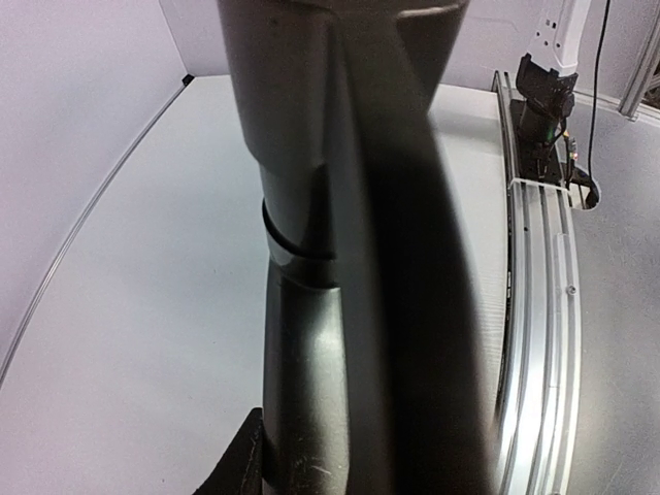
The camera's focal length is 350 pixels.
Compute the depth of the spot at 312,314 in camera coordinates. Give it in cm. Use a full sentence. In this image, the depth of the spot at 312,314 is roughly 8.2 centimetres.
What distance separates the spot at 120,39 from the camera? Give it in cm. Use a full sentence. Along the camera's viewing axis, the spot at 120,39 is 58.0 centimetres out.
What distance is there between the spot at 561,41 and the spot at 120,39? Give it in cm. Use a full sentence. The estimated distance from the spot at 120,39 to the spot at 561,41 is 80.0 centimetres.
Which is the far one, the spot at 269,411 or the spot at 477,22? Use a full sentence. Comparing how far the spot at 269,411 and the spot at 477,22 are from the camera, the farther is the spot at 477,22.
What is the depth value of the pipe at 300,341? Give it in cm. Use a full sentence. From the viewpoint of this photo, the pipe at 300,341 is 8.0 centimetres away.
Depth-wise, which is further back, the spot at 561,41 or the spot at 296,409? Use a full sentence. Of the spot at 561,41 and the spot at 296,409, the one sitting further away is the spot at 561,41.
